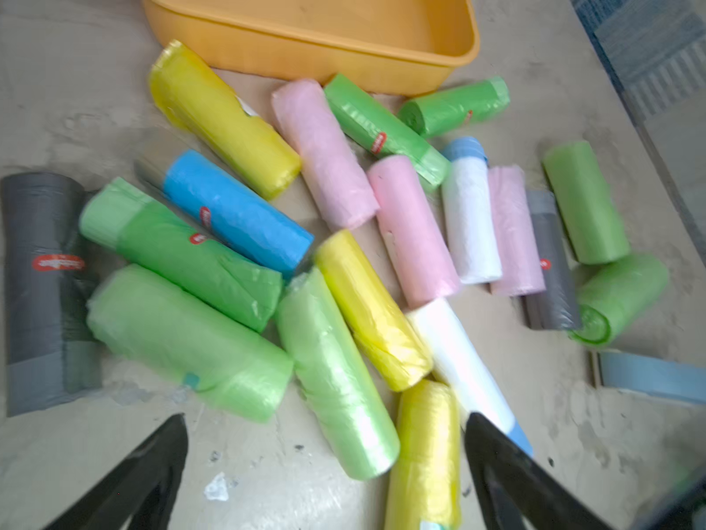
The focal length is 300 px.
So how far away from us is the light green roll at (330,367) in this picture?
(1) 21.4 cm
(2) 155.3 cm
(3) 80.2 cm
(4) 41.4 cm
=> (1) 21.4 cm
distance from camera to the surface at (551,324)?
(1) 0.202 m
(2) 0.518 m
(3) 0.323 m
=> (3) 0.323 m
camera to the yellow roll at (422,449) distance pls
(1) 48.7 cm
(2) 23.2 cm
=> (2) 23.2 cm
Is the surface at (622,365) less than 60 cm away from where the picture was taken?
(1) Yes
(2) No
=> (1) Yes
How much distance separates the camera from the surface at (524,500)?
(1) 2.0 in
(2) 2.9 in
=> (2) 2.9 in
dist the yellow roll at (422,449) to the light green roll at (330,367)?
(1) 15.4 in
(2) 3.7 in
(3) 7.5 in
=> (2) 3.7 in
